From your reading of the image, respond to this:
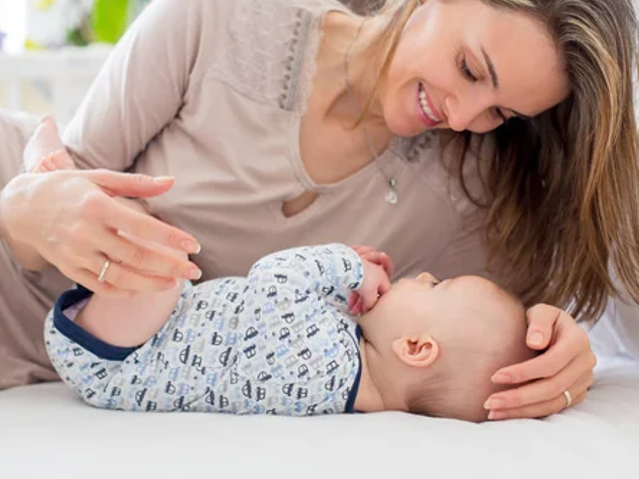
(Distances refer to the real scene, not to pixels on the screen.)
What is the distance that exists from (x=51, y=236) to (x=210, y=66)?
51cm

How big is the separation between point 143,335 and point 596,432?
1.79 feet

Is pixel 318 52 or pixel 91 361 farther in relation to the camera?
pixel 318 52

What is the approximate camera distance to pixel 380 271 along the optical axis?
1.34 metres

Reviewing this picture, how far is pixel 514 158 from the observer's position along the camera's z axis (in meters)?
1.64

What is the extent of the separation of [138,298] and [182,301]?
10 centimetres

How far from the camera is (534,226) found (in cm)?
162

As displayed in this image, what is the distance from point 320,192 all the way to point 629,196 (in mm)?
476

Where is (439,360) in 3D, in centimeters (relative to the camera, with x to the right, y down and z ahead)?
(15, 15, 121)

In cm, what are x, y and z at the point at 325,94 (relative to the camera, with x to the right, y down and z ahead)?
(1, -24, 160)

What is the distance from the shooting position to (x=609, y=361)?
1.54 m

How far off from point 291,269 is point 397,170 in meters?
0.44

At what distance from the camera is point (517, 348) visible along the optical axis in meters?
1.22

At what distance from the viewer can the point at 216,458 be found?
987 millimetres

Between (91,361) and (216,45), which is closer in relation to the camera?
(91,361)

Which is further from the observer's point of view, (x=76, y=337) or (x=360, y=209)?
(x=360, y=209)

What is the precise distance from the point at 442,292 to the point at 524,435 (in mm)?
231

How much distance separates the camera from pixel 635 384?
4.40 ft

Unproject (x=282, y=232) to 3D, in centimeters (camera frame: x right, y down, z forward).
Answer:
(-6, -1, 157)

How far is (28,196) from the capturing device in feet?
3.96

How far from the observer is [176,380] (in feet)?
3.98
